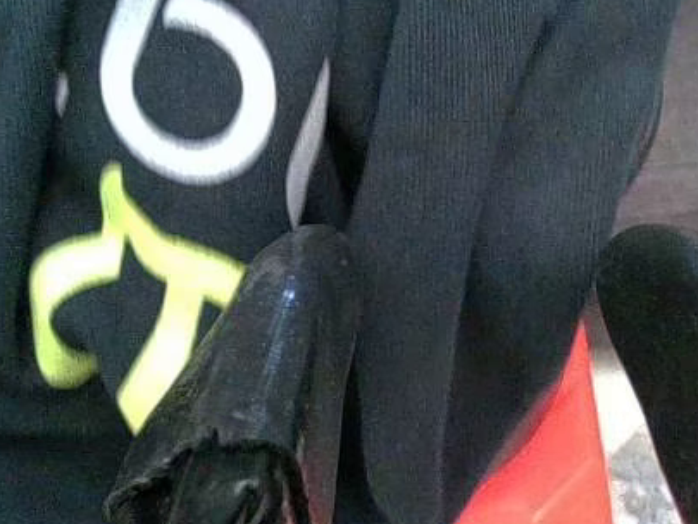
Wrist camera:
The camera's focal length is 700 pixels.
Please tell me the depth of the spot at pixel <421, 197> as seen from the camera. Around 104 millimetres
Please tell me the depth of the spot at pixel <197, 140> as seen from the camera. Around 104 millimetres
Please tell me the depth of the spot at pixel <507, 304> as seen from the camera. Around 114 millimetres
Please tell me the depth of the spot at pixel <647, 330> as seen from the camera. Around 88 millimetres
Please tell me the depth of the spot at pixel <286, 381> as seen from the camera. Around 66 millimetres
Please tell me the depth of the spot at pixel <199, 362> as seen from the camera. Around 69 millimetres
